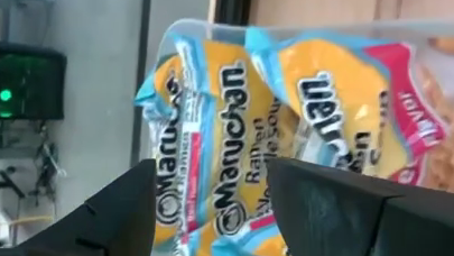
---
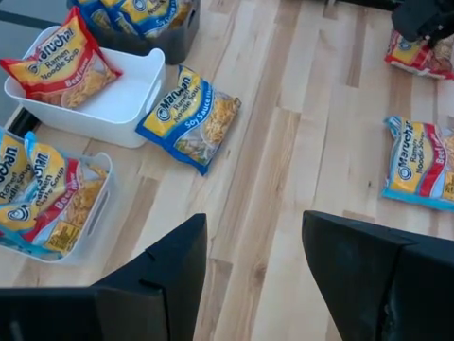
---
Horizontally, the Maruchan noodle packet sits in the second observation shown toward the right.
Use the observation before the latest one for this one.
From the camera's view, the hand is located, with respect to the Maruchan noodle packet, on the right.
